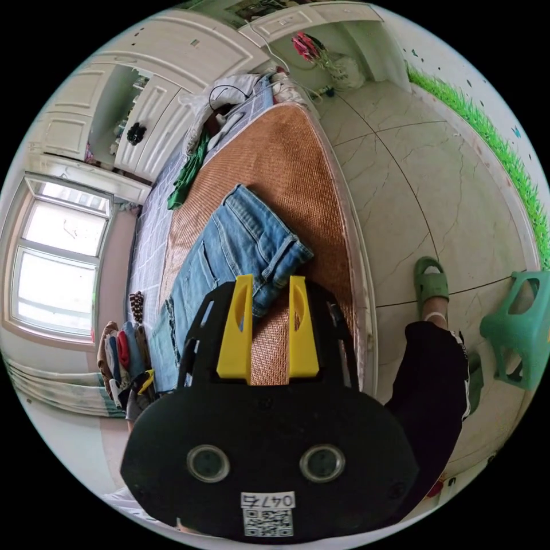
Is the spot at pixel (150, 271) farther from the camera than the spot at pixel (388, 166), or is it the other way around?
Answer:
The spot at pixel (150, 271)
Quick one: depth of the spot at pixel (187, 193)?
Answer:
Approximately 57.3 cm
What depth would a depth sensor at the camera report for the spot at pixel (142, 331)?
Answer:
Approximately 75.6 cm
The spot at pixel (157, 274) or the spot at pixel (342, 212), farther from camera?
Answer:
The spot at pixel (157, 274)
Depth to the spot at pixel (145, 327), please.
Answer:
Approximately 75.6 cm
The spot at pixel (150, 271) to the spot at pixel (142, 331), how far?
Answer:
Approximately 38.0 cm
